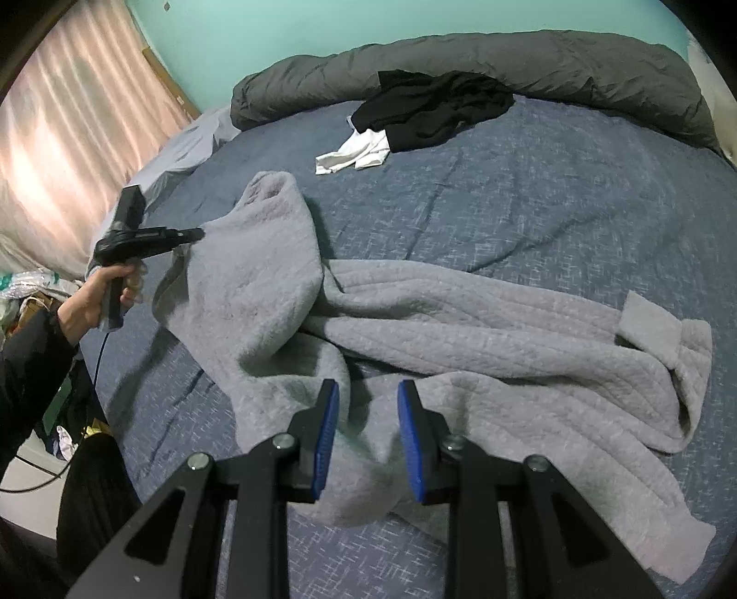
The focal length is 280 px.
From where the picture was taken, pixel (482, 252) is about 30 cm away.
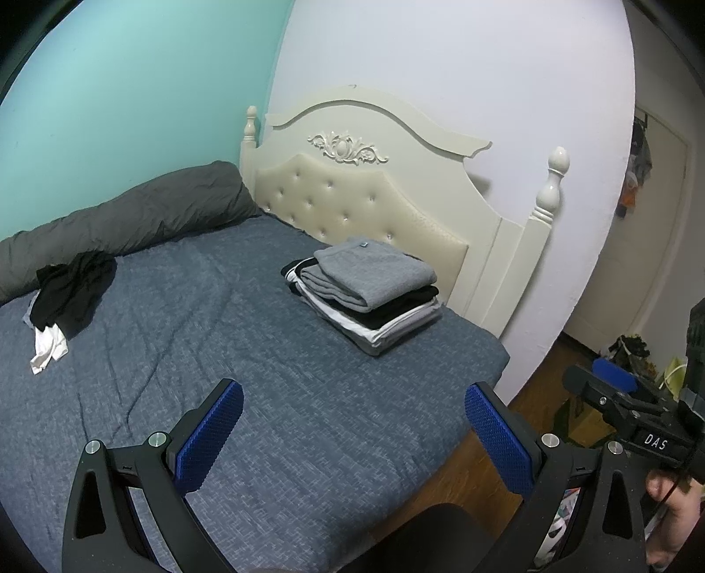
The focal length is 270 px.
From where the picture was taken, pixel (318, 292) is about 64 cm away.
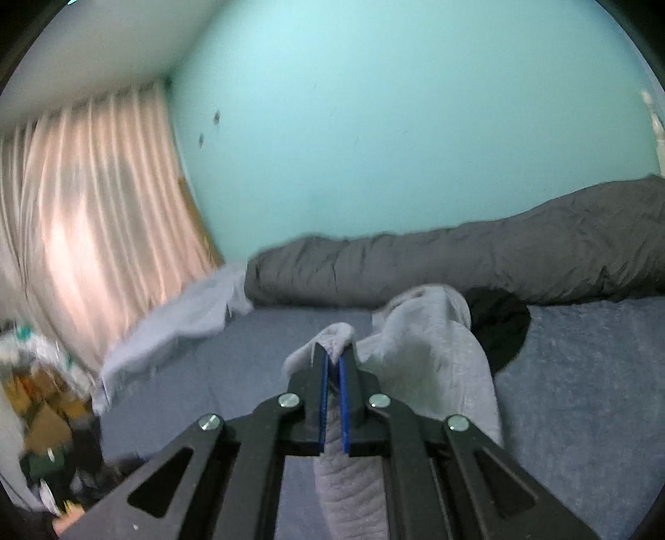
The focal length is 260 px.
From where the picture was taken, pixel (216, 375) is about 75 cm away.
